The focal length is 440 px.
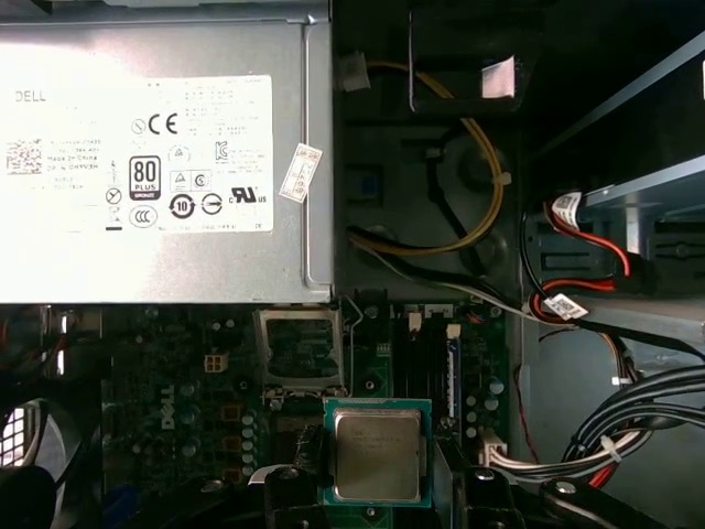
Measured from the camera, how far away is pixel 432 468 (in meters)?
0.142

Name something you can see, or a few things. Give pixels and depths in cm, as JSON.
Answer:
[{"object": "power supply", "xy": [154, 154], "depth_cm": 11.9}]

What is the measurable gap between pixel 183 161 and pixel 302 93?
0.123ft

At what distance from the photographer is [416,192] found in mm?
269

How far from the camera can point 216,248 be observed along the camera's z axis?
0.119 meters

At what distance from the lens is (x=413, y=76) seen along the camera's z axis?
0.120 metres

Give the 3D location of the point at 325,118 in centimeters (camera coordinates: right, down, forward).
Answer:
(-0.7, -4.1, 11.8)

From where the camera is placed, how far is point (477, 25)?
0.118 meters

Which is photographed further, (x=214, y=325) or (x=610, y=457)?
(x=214, y=325)

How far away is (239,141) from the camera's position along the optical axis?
11.9 cm

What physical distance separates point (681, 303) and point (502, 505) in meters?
0.098

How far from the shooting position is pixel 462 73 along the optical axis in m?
0.124

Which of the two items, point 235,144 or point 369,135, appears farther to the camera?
point 369,135

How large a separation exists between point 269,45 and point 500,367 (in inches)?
8.38

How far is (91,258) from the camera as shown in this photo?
0.120 m

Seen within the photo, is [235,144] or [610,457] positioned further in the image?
[610,457]

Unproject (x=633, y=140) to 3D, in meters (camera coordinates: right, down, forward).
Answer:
(0.107, -0.049, 0.163)

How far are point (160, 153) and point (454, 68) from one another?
0.281ft
